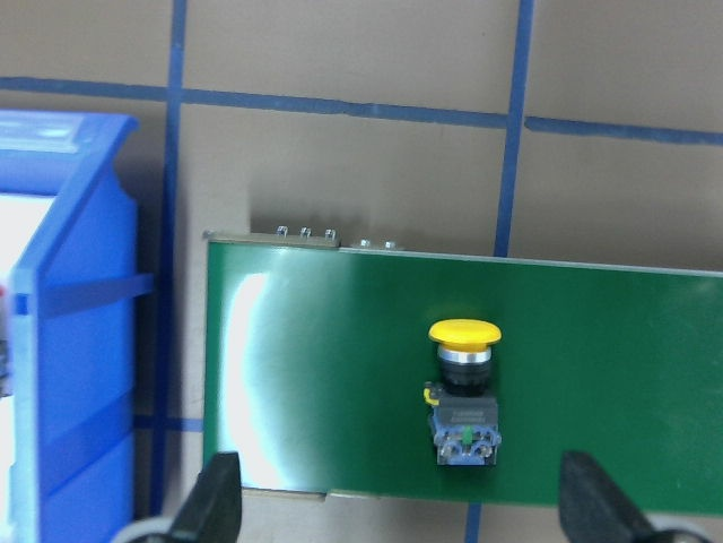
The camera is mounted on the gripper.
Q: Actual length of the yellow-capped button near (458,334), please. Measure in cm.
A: 4.1cm.
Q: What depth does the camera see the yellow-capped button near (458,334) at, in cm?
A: 30.2cm.
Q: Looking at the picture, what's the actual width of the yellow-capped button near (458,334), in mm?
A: 19mm.
